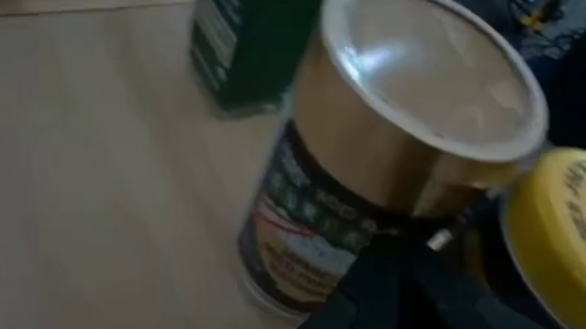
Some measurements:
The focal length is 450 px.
the spot at pixel [109, 134] depth beyond the spot at pixel [463, 26] = 8.9 cm
the spot at pixel [11, 262] depth beyond the tan jar located at [361, 161] = 6.8 cm
the spot at pixel [568, 57] depth beyond the spot at pixel [24, 259] = 149.6 cm
the spot at pixel [109, 328] depth beyond the spot at pixel [543, 289] = 7.1 cm
the spot at pixel [463, 26] to the tan jar located at [361, 161] straight line = 4.8 cm
the spot at pixel [109, 328] → the spot at pixel [568, 57] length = 195.3 cm
dist the spot at pixel [11, 262] to the spot at pixel [24, 259] = 0.3 cm
Euclidean distance the spot at pixel [109, 134] to the spot at pixel [543, 289] = 17.5 cm
